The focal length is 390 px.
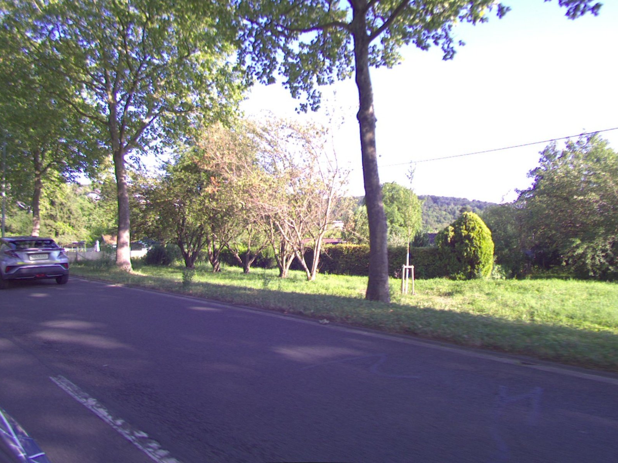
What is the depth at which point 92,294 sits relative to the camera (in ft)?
32.8

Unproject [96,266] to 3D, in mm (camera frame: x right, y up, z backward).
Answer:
(-8439, -1361, -15373)

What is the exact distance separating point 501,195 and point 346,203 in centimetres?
1266

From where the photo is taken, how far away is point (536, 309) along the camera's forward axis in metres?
13.9

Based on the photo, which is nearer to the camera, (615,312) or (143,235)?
(615,312)

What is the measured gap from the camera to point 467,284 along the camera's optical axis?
733 inches

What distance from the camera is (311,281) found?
72.8 feet

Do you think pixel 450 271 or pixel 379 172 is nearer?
pixel 379 172

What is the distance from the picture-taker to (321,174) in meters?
22.3

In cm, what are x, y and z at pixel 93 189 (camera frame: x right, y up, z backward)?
(-1742, 332, -3122)

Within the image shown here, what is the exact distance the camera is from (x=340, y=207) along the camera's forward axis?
25.5 m

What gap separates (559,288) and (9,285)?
20.8 metres

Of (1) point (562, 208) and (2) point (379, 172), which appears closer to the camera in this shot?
(2) point (379, 172)

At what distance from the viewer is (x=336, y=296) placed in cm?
1769

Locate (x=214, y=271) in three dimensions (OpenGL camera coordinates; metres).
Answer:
(-7.13, -2.89, -29.05)

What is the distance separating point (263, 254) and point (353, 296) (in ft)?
57.4

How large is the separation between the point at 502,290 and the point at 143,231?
2684cm

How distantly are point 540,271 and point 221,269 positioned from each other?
27.6 meters

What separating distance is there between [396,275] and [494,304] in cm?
1143

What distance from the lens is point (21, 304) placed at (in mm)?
8566

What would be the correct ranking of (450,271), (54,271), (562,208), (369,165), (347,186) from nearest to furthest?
1. (369,165)
2. (54,271)
3. (450,271)
4. (347,186)
5. (562,208)

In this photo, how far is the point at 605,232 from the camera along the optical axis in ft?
77.2

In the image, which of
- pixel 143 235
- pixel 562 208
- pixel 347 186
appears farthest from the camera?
pixel 143 235
